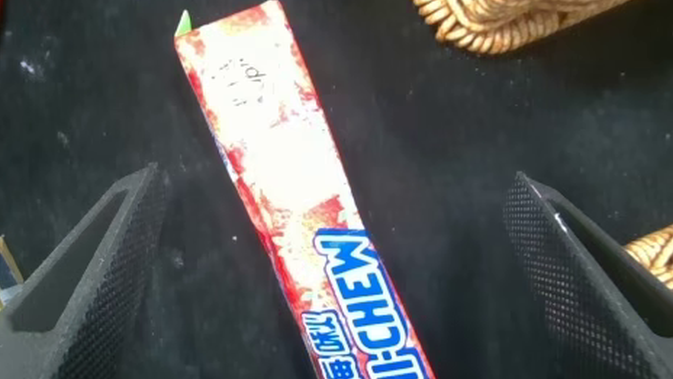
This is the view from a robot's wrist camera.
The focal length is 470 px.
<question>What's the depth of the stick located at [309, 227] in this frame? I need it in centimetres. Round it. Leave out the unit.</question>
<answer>11</answer>
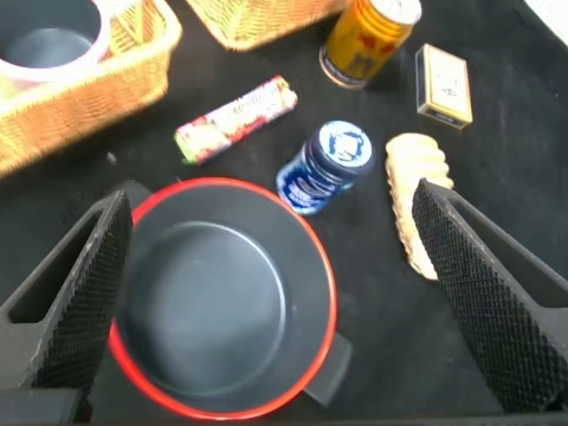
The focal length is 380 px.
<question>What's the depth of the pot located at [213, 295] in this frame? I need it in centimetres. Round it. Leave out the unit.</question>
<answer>29</answer>
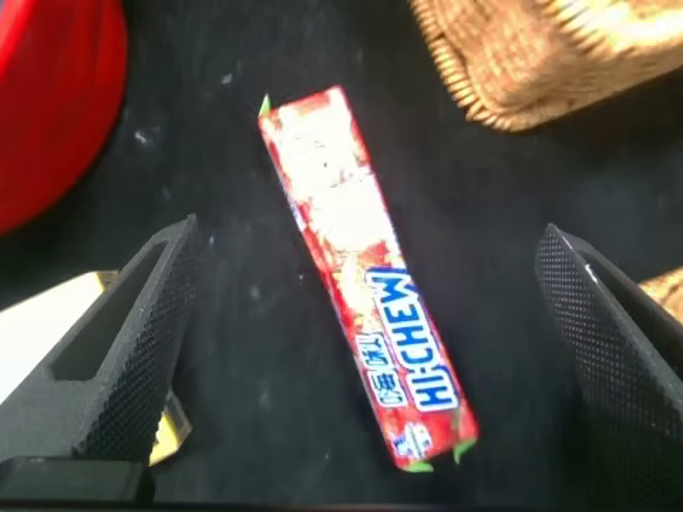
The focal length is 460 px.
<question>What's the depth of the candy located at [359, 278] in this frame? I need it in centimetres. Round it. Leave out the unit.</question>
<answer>14</answer>
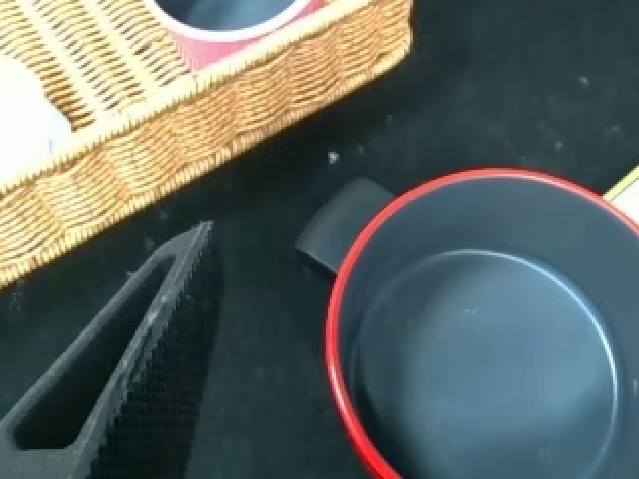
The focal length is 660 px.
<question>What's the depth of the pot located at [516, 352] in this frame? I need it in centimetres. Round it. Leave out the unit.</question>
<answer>30</answer>
